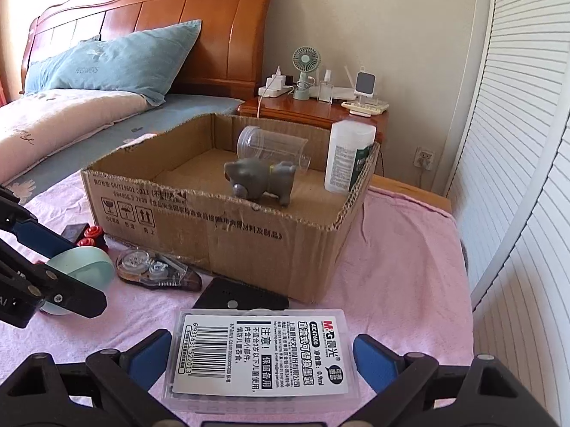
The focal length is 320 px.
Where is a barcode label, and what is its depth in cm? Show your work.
Position in the image: (260, 354)
Endpoints: (172, 353), (349, 354)
Size in pixels = sqrt((349 - 172)^2 + (354 - 353)^2) = 177 px
True size ≈ 7.7 cm
Distance from the camera = focal length * true size / size in pixels = 320 * 7.7 / 177 = 13.9 cm
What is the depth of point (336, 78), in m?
1.13
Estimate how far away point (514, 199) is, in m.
0.55
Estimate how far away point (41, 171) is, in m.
0.63
